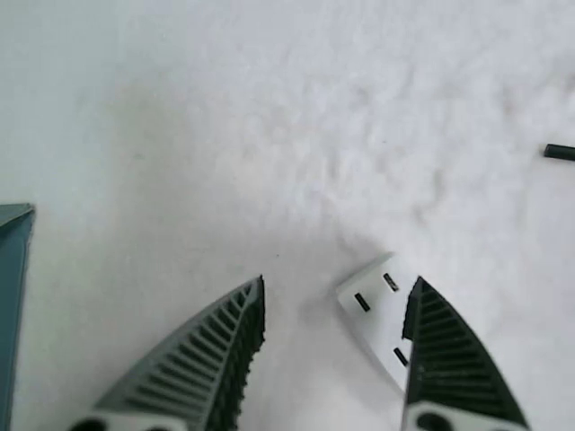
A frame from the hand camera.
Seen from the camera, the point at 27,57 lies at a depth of 22.1 centimeters.
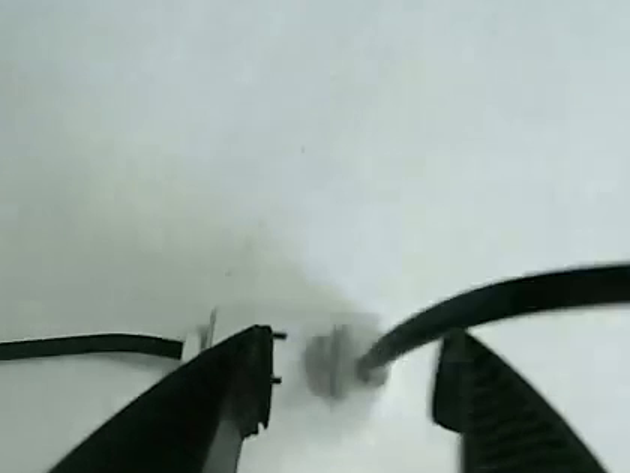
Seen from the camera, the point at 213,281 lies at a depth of 20.2 centimeters.
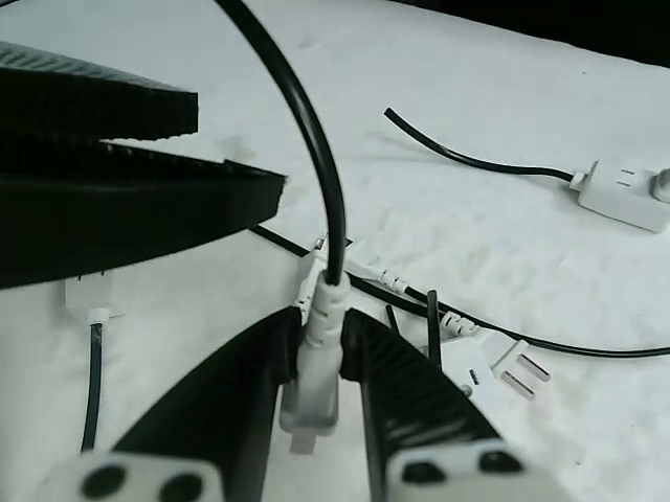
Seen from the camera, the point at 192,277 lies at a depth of 26.4 centimeters.
